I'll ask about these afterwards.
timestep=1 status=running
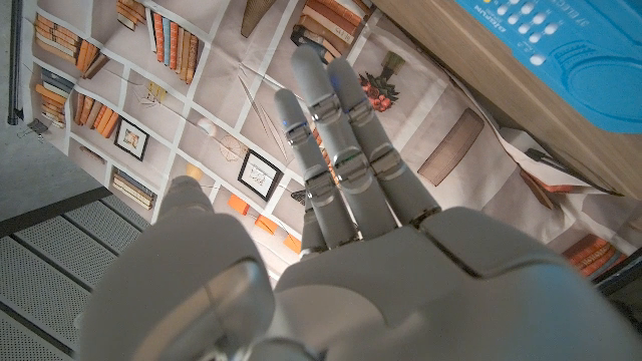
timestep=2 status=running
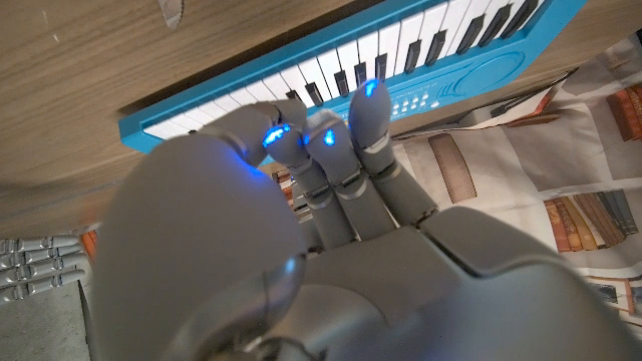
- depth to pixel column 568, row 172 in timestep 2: 19.2in
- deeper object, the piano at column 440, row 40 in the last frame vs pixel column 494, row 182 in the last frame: pixel column 494, row 182 in the last frame
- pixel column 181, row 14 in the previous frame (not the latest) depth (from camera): 21.3in
